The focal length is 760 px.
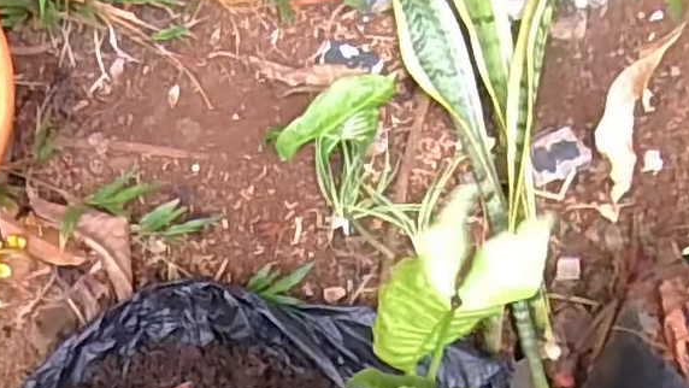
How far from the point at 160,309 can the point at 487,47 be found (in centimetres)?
39.4

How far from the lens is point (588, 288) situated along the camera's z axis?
71.2 cm

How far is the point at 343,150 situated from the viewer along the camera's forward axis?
714mm

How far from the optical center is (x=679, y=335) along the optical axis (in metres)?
0.583

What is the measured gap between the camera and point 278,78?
0.736m

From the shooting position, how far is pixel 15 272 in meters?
0.636

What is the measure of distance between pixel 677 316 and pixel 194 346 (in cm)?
37.0

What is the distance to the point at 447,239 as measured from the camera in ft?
1.269

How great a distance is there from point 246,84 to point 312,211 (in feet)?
0.479

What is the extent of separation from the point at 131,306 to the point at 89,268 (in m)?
0.065

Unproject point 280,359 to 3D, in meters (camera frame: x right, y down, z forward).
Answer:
(-0.055, 0.137, 0.620)

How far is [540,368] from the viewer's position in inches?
26.47

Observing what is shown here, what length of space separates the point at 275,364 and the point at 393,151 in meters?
0.233

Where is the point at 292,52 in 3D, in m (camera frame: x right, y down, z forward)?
(-0.055, -0.139, 0.768)

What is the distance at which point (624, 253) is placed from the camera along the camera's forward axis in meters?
0.711

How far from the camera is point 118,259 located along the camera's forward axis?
0.638 metres

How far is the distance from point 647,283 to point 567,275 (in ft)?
0.295

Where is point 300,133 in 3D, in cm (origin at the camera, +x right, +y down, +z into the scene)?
(-4.2, -5.4, 69.1)
